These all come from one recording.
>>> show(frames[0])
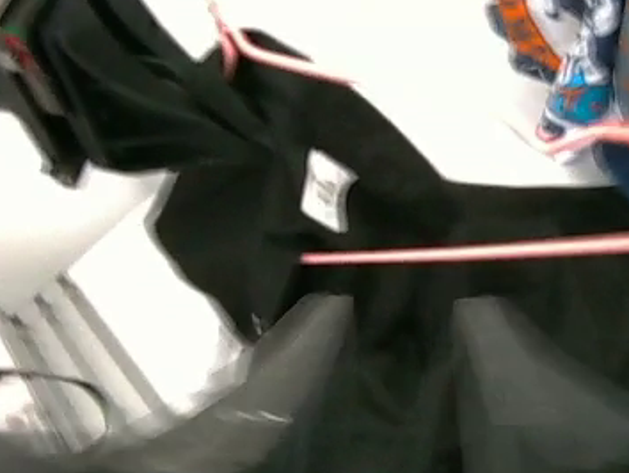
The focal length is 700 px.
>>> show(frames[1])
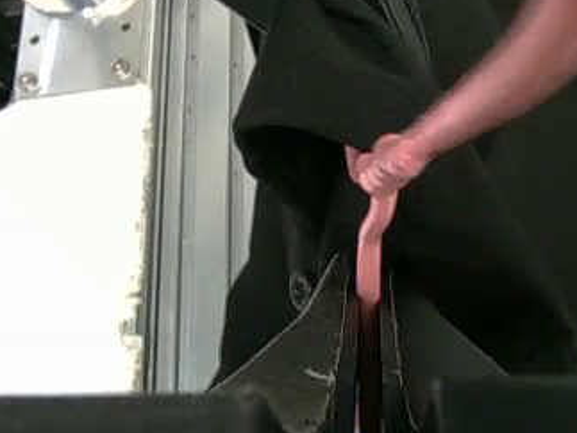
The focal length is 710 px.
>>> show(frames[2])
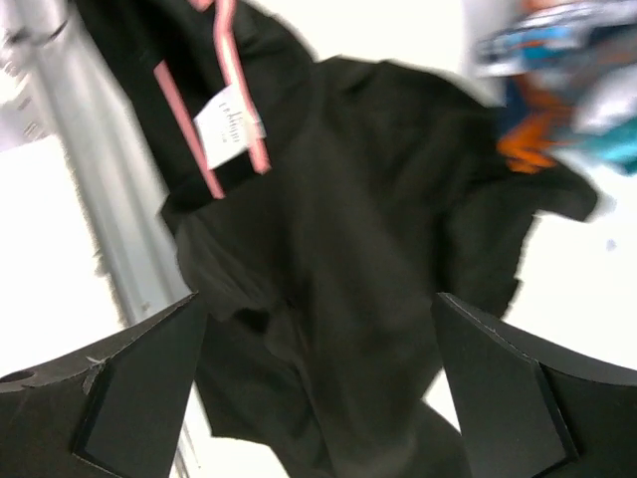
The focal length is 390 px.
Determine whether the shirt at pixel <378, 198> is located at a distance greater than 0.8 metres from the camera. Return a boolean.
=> false
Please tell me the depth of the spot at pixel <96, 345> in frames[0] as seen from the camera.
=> 0.672 metres
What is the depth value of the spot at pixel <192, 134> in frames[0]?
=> 0.346 metres
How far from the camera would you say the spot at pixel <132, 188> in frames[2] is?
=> 0.398 metres
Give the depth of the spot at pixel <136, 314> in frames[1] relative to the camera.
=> 0.391 metres
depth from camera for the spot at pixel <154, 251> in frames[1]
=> 0.410 metres
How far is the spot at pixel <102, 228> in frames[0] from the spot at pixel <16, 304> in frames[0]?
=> 0.131 metres
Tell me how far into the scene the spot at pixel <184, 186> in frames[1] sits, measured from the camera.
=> 0.426 metres
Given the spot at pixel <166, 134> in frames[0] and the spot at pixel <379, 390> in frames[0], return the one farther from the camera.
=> the spot at pixel <379, 390> in frames[0]
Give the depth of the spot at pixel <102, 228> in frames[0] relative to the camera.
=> 0.866 metres
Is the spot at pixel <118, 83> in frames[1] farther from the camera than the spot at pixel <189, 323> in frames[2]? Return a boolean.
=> true
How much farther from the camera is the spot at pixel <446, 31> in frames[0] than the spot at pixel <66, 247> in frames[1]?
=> 0.330 metres
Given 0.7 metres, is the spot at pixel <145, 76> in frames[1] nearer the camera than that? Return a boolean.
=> true
